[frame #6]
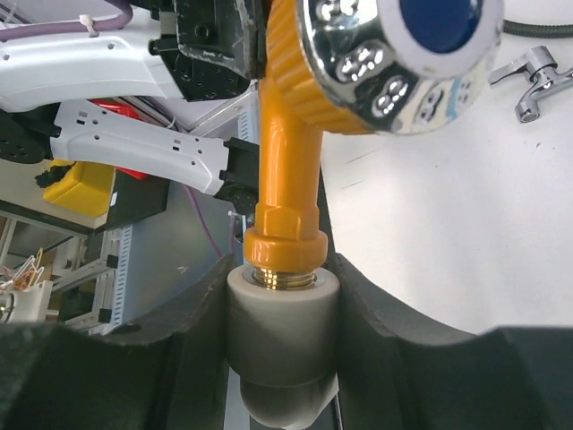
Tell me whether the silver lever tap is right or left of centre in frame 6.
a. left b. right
b

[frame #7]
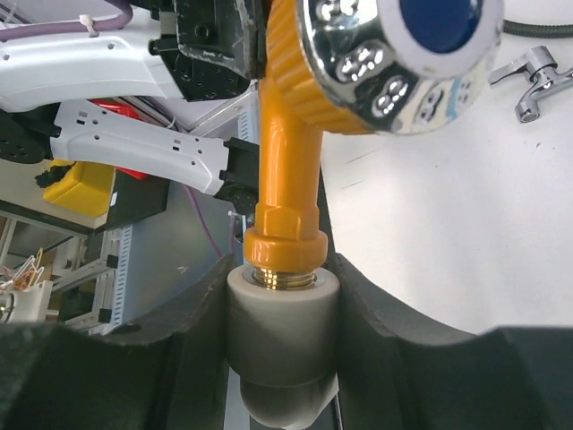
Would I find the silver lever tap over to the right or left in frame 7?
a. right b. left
a

